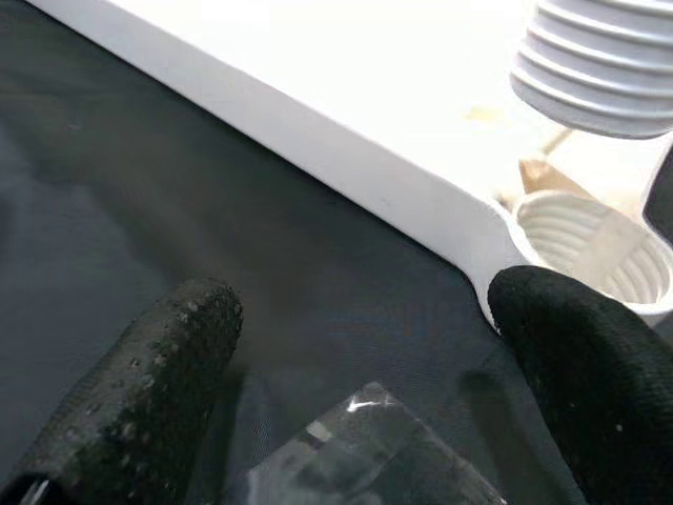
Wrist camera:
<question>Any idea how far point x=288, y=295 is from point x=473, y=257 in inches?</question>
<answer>2.7 inches</answer>
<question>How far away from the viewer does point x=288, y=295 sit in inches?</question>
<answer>5.8 inches</answer>
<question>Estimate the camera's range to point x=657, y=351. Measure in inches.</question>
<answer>2.5 inches</answer>
